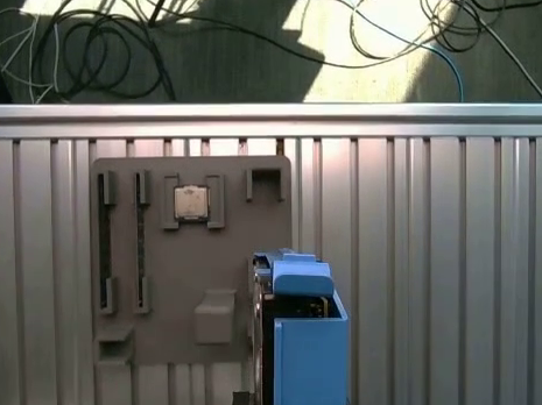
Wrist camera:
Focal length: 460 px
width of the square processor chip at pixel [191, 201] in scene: 34 millimeters
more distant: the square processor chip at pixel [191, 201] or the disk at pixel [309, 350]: the square processor chip
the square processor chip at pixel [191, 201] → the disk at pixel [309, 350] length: 370 millimeters
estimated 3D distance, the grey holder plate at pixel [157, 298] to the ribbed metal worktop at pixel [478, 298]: 348 millimeters
